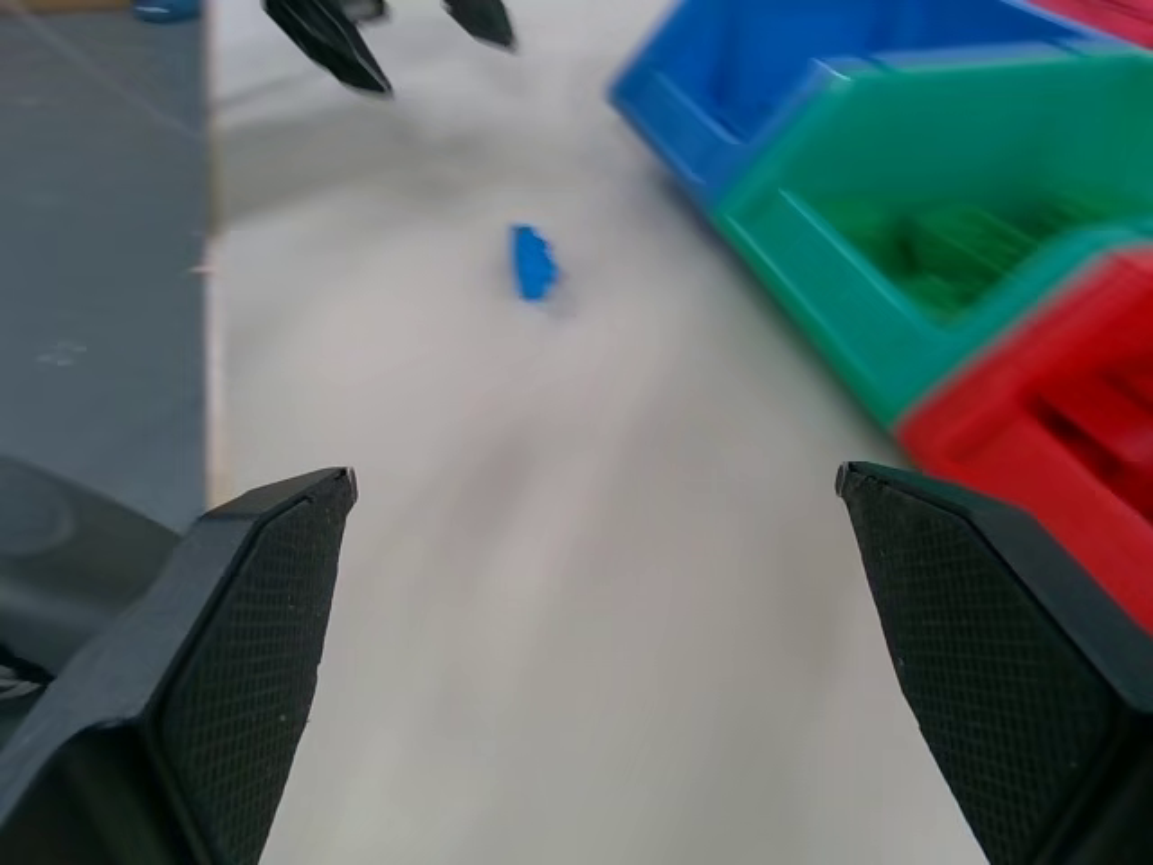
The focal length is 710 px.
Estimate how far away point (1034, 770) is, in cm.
6.3
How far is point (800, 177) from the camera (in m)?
0.259
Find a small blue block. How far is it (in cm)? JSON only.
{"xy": [534, 265], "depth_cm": 26.8}
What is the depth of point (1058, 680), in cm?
6.1
